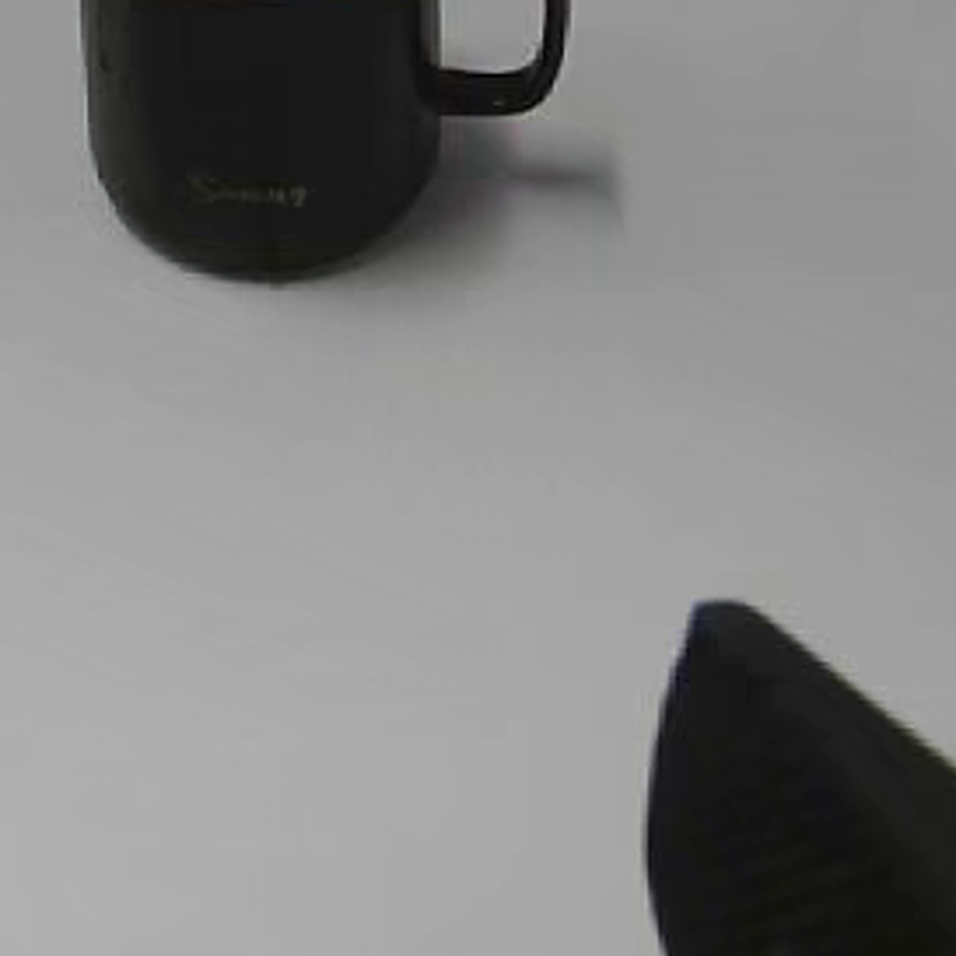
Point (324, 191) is 0.030 m above the tabletop.
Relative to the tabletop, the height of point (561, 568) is 0.000 m.
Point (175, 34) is 0.074 m above the tabletop.
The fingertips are 0.210 m off the tabletop.
